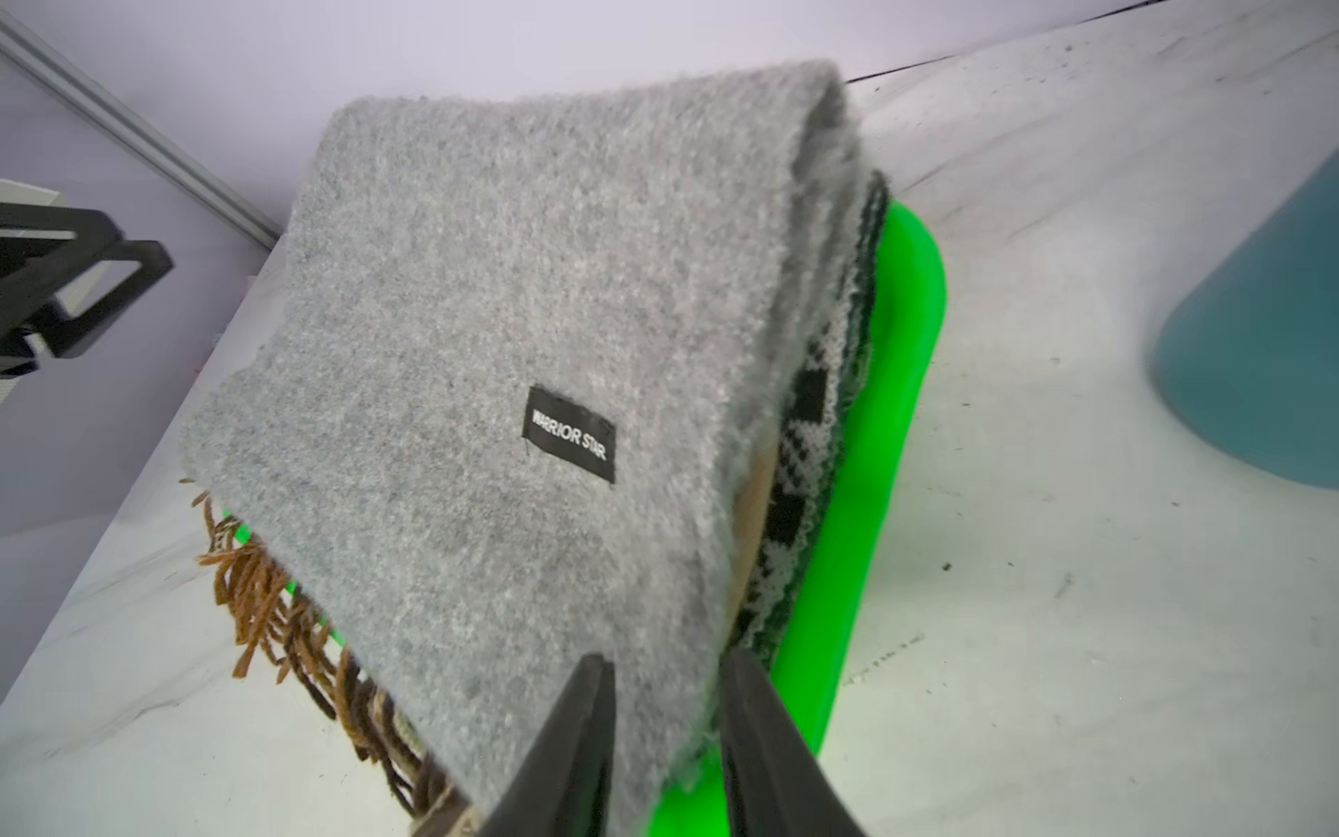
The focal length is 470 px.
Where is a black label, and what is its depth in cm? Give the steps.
Position in the image: (560, 428)
Endpoints: (561, 457), (585, 408)
Apparent span = √((585 - 561)² + (457 - 408)²) = 55 px
Real span ≈ 1.7 cm
Depth = focal length × real span / apparent span = 470 × 1.7 / 55 = 14.5 cm
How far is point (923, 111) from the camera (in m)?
0.349
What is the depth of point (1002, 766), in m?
0.189
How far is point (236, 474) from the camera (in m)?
0.219
